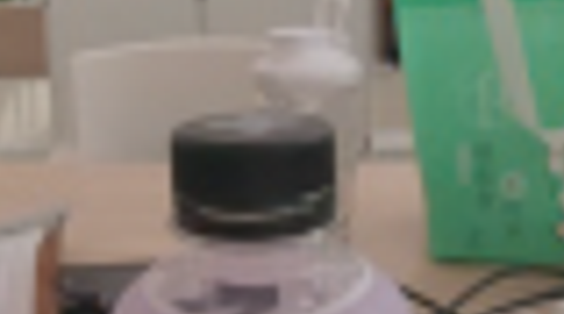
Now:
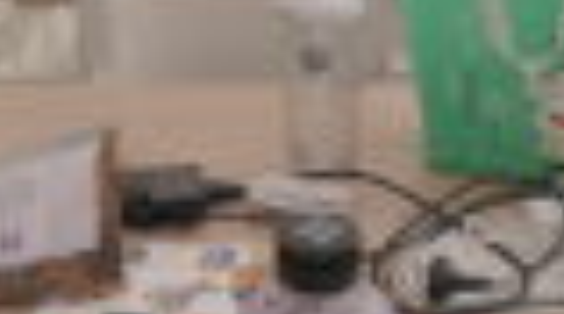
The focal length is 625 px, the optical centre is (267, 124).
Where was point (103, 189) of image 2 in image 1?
[41, 289]
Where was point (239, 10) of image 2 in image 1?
[214, 82]
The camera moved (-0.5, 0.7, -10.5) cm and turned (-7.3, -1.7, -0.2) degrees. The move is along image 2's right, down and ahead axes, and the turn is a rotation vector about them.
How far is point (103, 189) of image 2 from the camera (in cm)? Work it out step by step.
Same point in image 1: (41, 289)
Lens distortion: too large to triangulate
Depth by eye: about 54.4 cm
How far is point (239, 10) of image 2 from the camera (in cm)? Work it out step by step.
Same point in image 1: (214, 82)
Lens distortion: small
Corrected for the turn = (214, 82) rotated by (7.3, 1.7, 0.2) degrees = (232, 1)
Shift in y = 1 - 10 = -9 px, too small to triangulate
Depth by eye: about 106.0 cm
